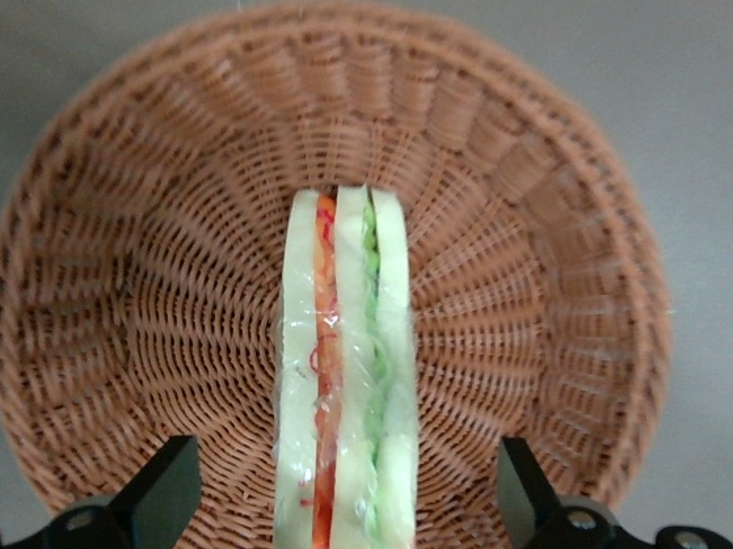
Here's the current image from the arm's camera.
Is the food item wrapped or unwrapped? It is wrapped in clear plastic film.
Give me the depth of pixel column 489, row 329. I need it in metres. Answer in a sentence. It's about 0.251 metres away.
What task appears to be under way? The gripper appears to be either picking up a wrapped sandwich from a woven basket or placing it there.
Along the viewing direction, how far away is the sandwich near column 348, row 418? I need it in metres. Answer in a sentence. It's roughly 0.169 metres from the lens.
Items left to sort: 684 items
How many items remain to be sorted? 684 items
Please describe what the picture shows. The picture shows a plastic-wrapped layered sandwich in a round brown woven basket on a grey surface, with two dark gripper fingers at the lower edge.
